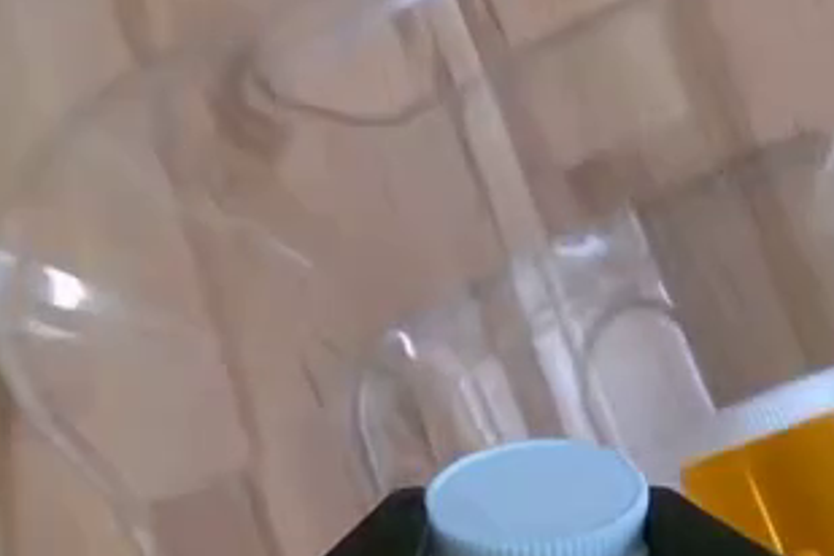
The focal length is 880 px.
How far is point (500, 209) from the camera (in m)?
0.225
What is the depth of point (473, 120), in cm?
23.3
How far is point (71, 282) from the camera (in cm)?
26.3
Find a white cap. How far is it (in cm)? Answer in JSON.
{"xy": [535, 506], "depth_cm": 9.6}
